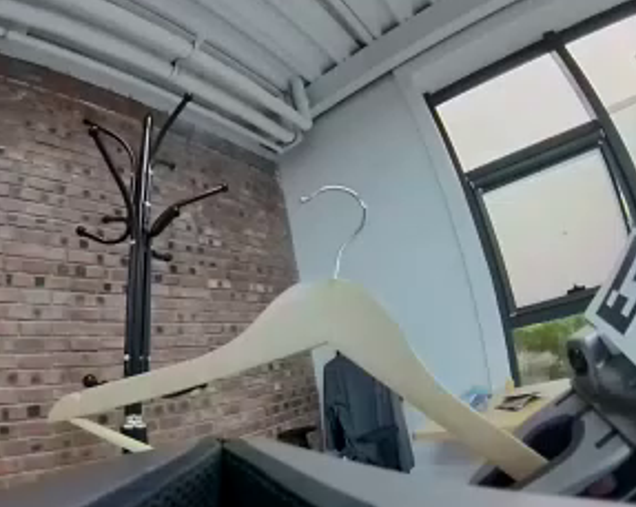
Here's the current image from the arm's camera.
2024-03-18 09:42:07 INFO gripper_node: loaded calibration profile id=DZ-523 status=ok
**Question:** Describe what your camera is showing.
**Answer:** A pale clothes hanger with a metal hook is held up close to the camera in a room with a brick wall, a black coat rack, a dark garment and a large window.

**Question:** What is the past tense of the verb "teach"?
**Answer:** It is "taught".

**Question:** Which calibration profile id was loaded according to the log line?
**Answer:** The loaded calibration profile id was DZ-523.

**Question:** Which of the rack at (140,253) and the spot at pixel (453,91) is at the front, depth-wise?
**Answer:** the rack at (140,253)

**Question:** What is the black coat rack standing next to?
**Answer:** The black coat rack is standing next to a brick wall.

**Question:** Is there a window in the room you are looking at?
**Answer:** Yes, there is.

